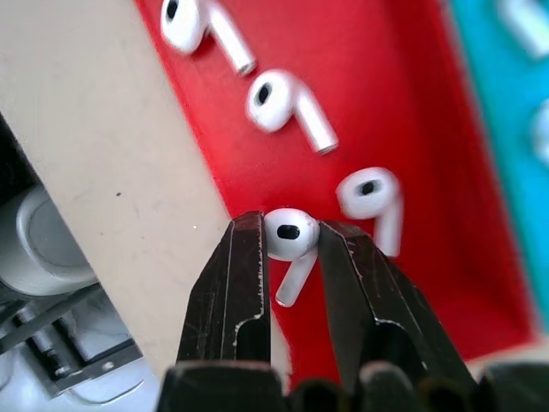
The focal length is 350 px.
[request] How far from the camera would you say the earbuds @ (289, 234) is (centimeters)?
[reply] 10 centimeters
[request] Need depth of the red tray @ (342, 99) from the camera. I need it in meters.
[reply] 0.11 meters
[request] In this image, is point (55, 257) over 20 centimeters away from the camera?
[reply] Yes
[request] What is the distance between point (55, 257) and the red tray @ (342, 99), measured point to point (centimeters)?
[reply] 25 centimeters
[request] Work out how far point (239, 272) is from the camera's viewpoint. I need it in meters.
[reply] 0.07 meters
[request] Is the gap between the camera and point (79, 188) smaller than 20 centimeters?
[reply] Yes
